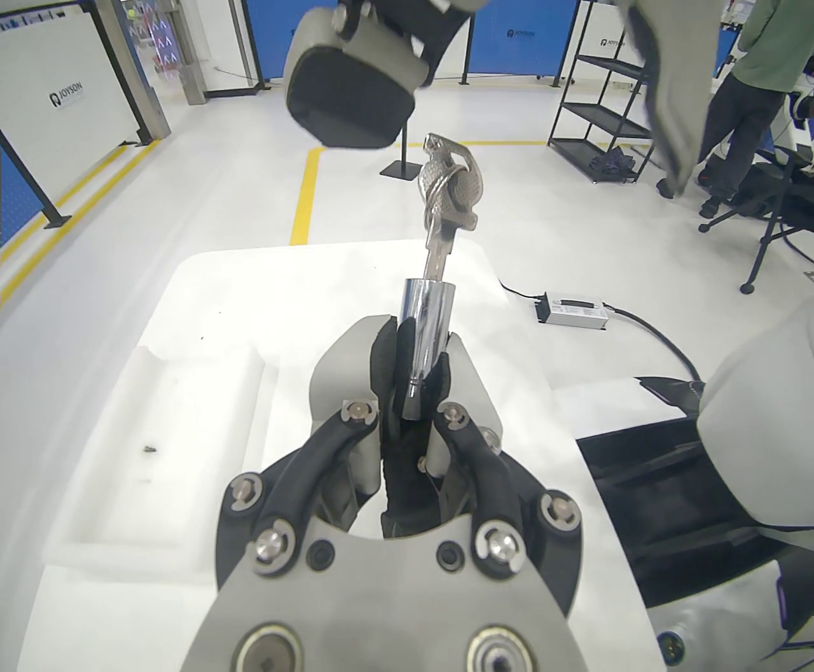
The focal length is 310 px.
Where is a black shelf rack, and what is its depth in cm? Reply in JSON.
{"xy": [603, 116], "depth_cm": 221.9}
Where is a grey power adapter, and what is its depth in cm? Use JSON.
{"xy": [577, 310], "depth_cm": 128.2}
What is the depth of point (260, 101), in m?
3.683
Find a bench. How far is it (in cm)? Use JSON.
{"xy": [254, 287], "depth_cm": 53.3}
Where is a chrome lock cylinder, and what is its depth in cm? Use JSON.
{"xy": [425, 324], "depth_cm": 10.6}
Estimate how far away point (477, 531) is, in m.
0.061
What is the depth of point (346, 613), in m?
0.051
